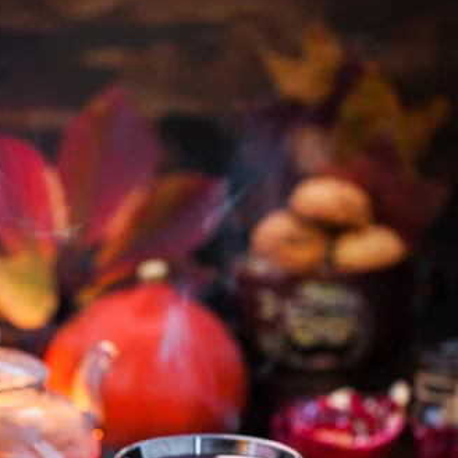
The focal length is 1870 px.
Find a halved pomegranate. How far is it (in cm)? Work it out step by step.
Position in the image: (344, 426)
Edge pixels: (273, 436), (405, 418)
Span in the image = √((405 - 273)² + (436 - 418)²) = 133 px
True span ≈ 8.2 cm
Distance from the camera = focal length · true span / span in the image = 1870 · 8.2 / 133 = 115.3 cm
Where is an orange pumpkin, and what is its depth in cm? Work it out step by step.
Position in the image: (153, 364)
Edge pixels: (56, 336), (245, 391)
Span in the image = √((245 - 56)² + (391 - 336)²) = 197 px
True span ≈ 12.7 cm
Distance from the camera = focal length · true span / span in the image = 1870 · 12.7 / 197 = 120.6 cm
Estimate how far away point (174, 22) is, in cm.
137.4
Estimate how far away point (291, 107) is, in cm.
129.0
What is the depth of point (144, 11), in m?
1.374
